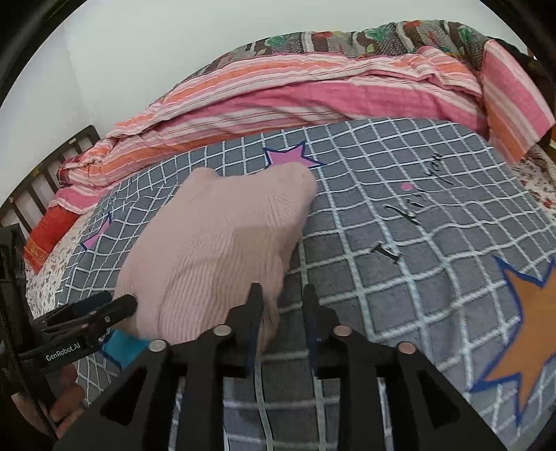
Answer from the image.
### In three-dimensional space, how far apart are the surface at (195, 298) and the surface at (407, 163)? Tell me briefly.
Looks like 335 mm.

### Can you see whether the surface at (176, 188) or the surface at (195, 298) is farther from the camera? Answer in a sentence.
That would be the surface at (176, 188).

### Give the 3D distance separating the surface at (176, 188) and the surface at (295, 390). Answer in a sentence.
They're about 432 mm apart.

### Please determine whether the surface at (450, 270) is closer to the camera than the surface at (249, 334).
no

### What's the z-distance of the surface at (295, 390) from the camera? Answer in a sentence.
The camera is 122 mm from the surface at (295, 390).

